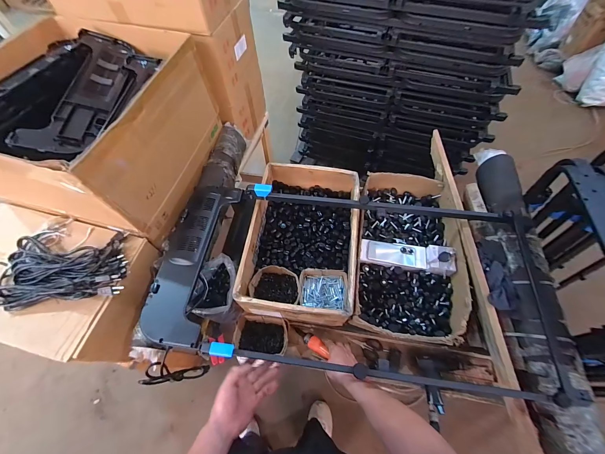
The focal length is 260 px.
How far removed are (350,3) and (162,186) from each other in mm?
1145

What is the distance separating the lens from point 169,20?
2.686 feet

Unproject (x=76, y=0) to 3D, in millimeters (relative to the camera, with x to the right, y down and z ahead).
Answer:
(-704, -705, 816)

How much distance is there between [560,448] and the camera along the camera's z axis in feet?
1.895

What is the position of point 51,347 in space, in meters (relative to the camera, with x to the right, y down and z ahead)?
(-0.618, 0.297, 0.647)

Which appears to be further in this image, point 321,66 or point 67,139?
point 321,66

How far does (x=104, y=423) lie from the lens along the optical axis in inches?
53.50

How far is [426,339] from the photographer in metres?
0.720

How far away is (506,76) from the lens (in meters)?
1.260

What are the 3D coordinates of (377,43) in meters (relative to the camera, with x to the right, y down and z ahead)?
(0.347, -0.853, 1.218)

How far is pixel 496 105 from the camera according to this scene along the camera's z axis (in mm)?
1321

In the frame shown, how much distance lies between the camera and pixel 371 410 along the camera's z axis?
576 millimetres

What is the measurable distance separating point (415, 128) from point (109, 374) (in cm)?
212.1

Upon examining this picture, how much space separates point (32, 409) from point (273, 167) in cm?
175.3

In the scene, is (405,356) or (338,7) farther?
(338,7)

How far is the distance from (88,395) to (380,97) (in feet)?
7.232

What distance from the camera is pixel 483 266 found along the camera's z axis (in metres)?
0.788

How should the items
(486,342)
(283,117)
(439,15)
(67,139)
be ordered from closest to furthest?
(67,139) < (486,342) < (439,15) < (283,117)

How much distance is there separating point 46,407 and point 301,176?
5.728 ft

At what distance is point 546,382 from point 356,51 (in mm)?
1440

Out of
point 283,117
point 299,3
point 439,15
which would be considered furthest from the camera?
point 283,117

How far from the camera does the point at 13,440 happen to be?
50.88 inches
